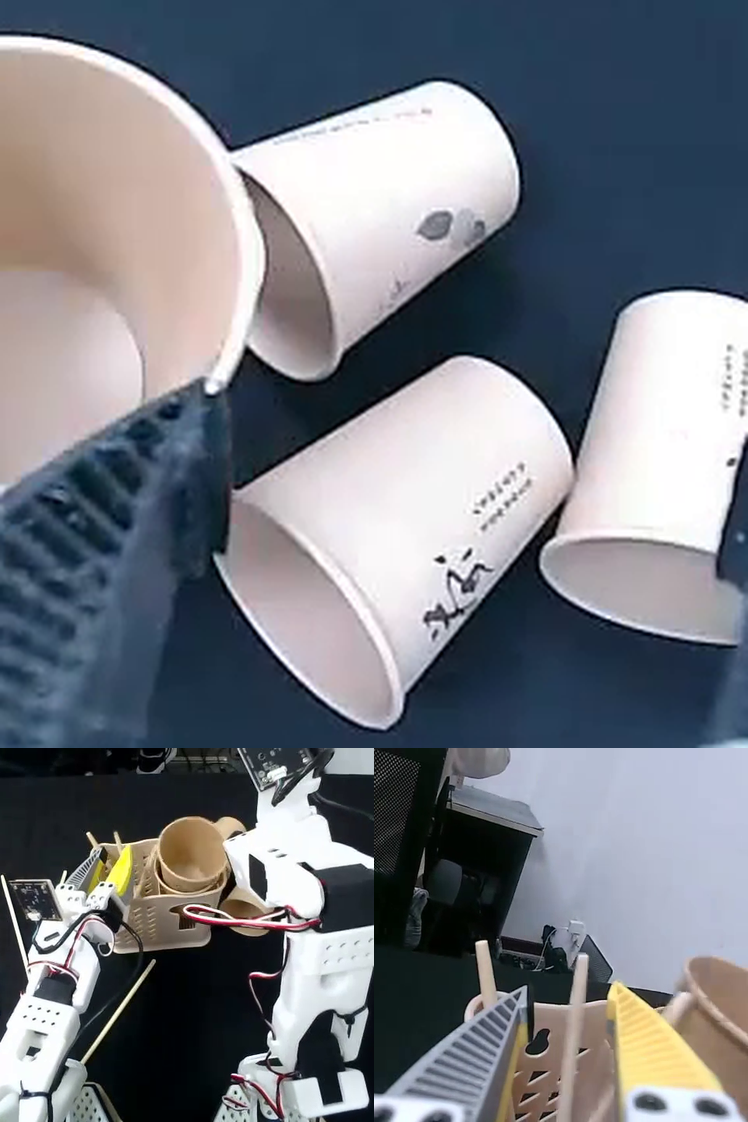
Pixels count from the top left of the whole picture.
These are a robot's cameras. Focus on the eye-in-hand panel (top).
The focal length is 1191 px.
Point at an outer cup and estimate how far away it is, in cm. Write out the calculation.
Position in the image: (673, 451)
Endpoints: (631, 626), (713, 293)
Span in the image = √((713 - 631)² + (626 - 293)²) = 343 px
Real span ≈ 10.6 cm
Distance = focal length · real span / span in the image = 1191 · 10.6 / 343 = 36.8 cm
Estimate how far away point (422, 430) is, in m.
0.324
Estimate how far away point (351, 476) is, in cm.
30.8
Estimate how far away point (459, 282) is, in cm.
40.7
